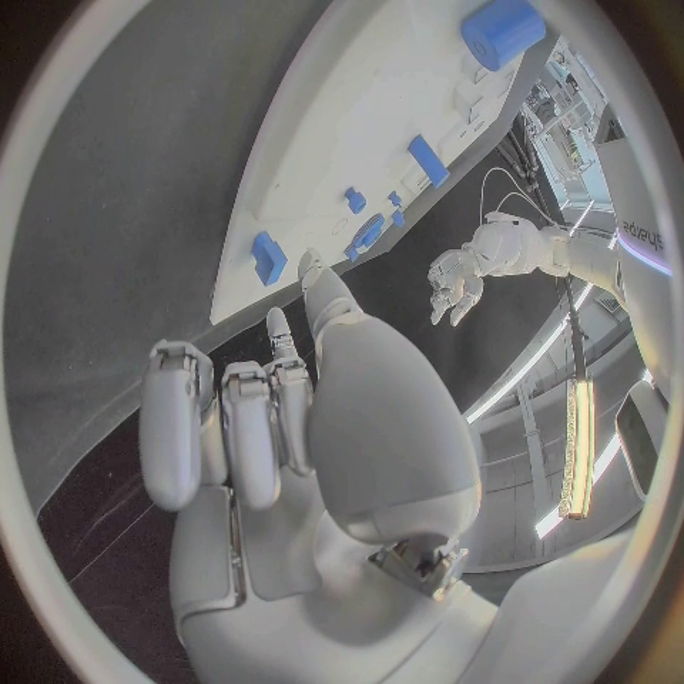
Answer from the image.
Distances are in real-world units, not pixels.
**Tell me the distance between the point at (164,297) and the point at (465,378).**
55.8 inches

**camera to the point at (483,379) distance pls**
42.1 inches

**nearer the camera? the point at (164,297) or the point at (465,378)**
the point at (164,297)

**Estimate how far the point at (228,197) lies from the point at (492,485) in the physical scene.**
132.8 inches

